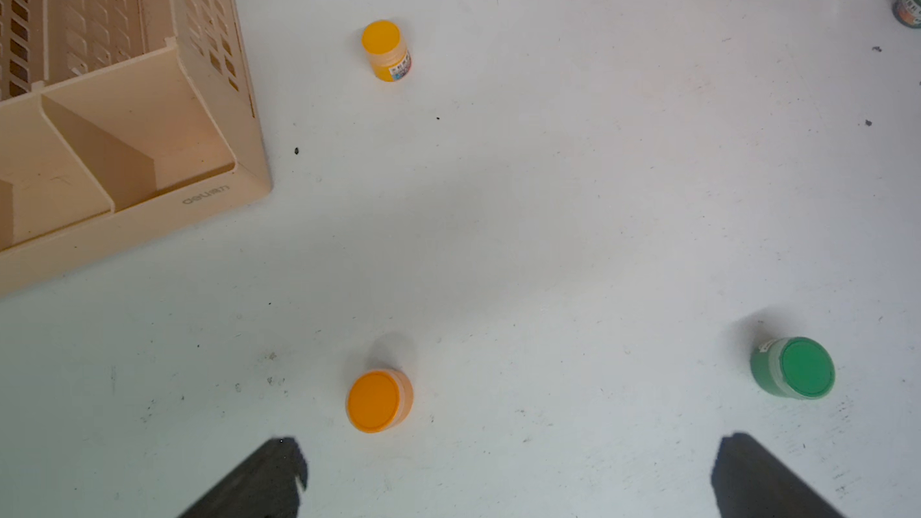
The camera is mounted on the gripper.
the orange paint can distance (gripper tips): 0.19 m
